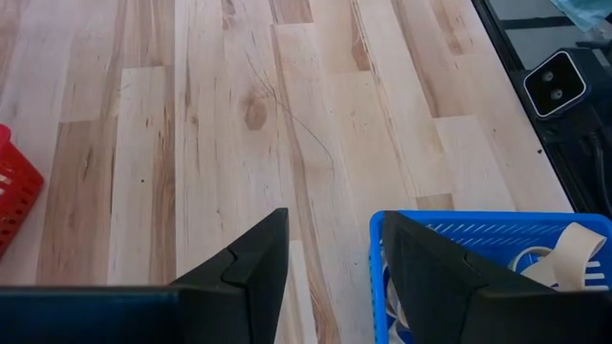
**Question:** If a printed copy of the photo were rotated by 180 degrees twice, where would the red basket at pixel column 22, row 181 be, right or left?
[A] left
[B] right
**Answer:** A

**Question:** If you guide a person sharing the camera's view toward the red basket at pixel column 22, row 181 by clock directions, with 12 straight ahead, is it closer to 3 o'clock or 9 o'clock?
[A] 9 o'clock
[B] 3 o'clock
**Answer:** A

